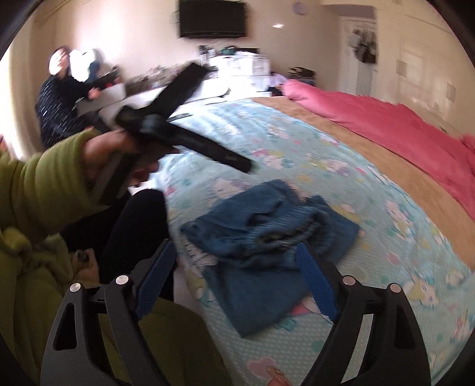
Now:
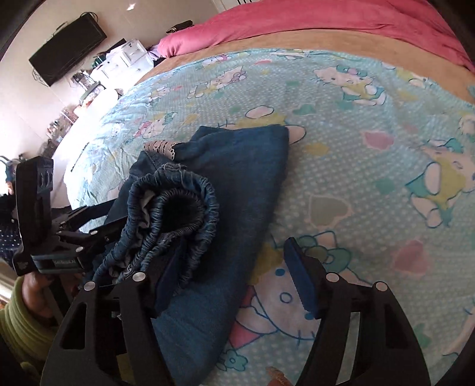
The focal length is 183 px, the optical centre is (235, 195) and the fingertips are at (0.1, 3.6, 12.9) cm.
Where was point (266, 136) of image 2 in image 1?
[350, 227]
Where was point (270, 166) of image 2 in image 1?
[347, 242]
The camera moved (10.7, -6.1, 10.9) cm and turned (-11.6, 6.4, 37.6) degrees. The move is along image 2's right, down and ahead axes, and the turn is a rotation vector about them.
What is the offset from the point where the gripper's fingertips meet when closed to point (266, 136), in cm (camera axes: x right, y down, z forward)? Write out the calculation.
In image 1: (350, 227)
Lens distortion: too large to triangulate
Estimated depth ≈ 14.8 cm
Right of the camera ≈ 2.6 cm
Down from the camera ≈ -5.0 cm
Offset = (right, down, depth) - fingertips = (2.6, -5.0, 14.8) - (0.1, 3.6, 12.9) = (2.5, -8.6, 1.9) cm
Between the fingers? no
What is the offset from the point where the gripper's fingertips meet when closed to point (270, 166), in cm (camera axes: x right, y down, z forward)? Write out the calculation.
In image 1: (347, 242)
Lens distortion: too large to triangulate
Estimated depth ≈ 13.7 cm
Right of the camera = (x - centre x) × depth / focal length = (270 - 235) × 13.7 / 183 = 2.6 cm
Down from the camera = (y - centre y) × depth / focal length = (166 - 195) × 13.7 / 183 = -2.2 cm
Offset = (right, down, depth) - fingertips = (2.6, -2.2, 13.7) - (0.1, 3.6, 12.9) = (2.5, -5.8, 0.8) cm
Between the fingers? no
